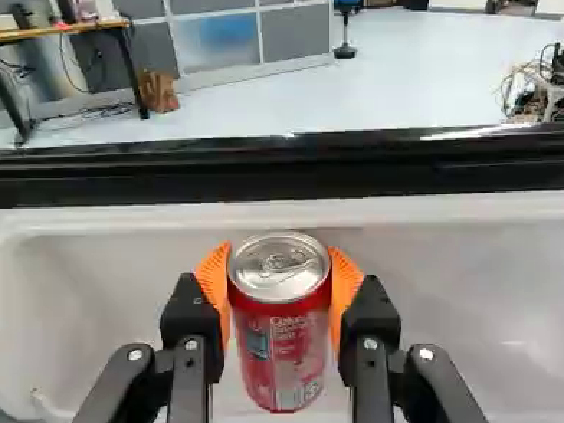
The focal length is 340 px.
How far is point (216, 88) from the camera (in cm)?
345.8
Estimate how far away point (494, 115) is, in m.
2.345
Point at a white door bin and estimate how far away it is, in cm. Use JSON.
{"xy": [553, 295], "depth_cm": 22.0}
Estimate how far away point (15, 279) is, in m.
0.206
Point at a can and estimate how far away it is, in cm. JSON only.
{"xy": [281, 268], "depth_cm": 17.6}
